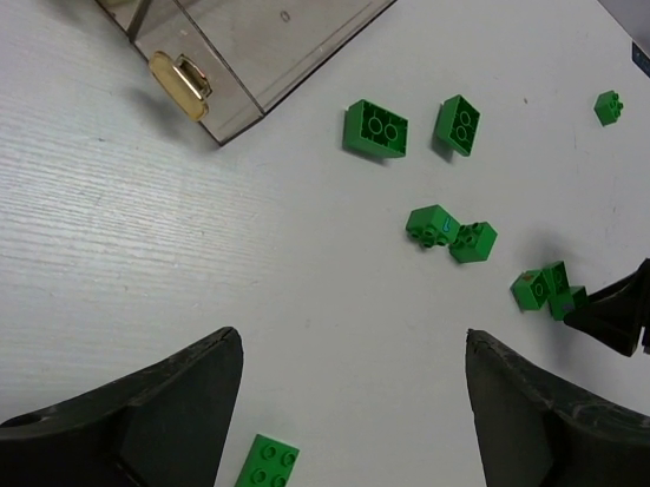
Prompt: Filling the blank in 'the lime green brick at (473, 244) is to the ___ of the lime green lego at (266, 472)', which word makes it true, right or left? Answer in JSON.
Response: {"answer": "right"}

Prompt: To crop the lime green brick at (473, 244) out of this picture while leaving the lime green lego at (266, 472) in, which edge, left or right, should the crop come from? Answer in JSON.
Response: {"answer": "right"}

